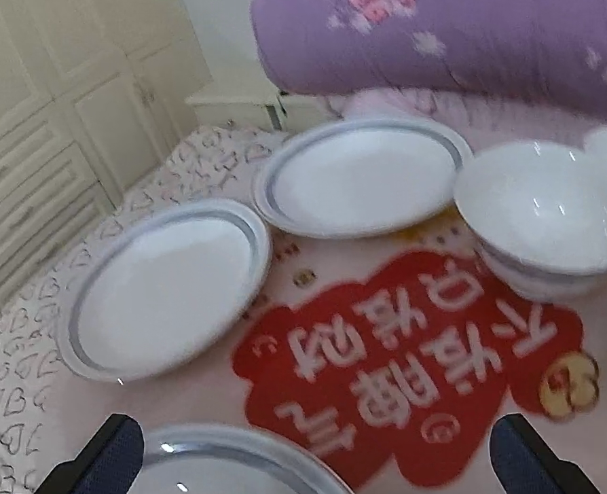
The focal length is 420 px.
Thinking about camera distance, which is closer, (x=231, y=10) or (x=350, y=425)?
(x=350, y=425)

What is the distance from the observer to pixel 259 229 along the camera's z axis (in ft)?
1.127

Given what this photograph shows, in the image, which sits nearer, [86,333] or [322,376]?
[322,376]

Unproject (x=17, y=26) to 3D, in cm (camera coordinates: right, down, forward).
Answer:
(-116.3, -94.8, 124.0)

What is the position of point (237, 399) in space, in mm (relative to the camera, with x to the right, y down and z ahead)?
(-43, 97, 254)

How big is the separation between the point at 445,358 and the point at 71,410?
0.933 feet

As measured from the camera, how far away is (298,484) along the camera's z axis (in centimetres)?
17.7

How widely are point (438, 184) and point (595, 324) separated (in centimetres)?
19.3

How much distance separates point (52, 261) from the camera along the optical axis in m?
1.637

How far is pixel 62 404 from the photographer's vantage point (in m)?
0.286

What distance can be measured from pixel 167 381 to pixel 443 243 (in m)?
0.233

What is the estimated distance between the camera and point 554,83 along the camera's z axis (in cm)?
47.6

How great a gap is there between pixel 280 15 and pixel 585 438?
0.761 meters

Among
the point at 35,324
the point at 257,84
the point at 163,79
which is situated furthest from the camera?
the point at 163,79

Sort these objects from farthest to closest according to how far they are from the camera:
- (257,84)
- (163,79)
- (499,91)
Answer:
(163,79)
(257,84)
(499,91)

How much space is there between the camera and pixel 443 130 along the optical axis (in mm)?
392

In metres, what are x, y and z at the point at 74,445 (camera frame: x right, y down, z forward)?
(-0.174, 0.142, 0.252)

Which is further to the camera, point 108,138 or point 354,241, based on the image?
point 108,138

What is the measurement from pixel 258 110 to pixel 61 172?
0.909 meters

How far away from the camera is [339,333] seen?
275 mm

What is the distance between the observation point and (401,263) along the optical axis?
30.9 cm

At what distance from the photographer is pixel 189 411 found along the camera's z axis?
0.255 meters

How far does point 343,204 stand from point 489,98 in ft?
1.400
